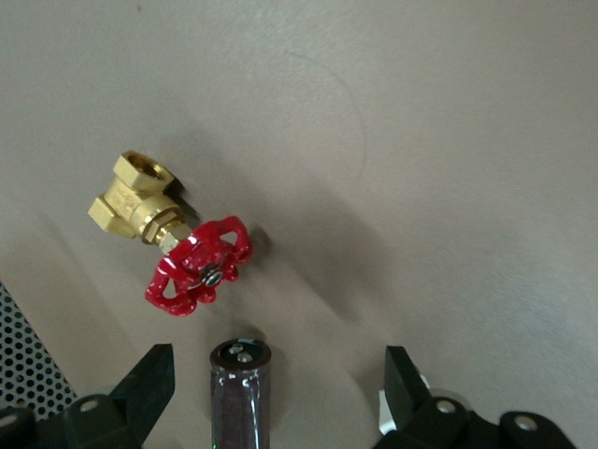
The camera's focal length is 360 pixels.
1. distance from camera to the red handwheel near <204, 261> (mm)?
Close to 143 mm.
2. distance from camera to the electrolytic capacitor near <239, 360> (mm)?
Close to 175 mm.
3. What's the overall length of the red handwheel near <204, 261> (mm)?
It comes to about 48 mm.
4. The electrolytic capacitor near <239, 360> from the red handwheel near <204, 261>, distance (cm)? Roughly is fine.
I'd say 6 cm.
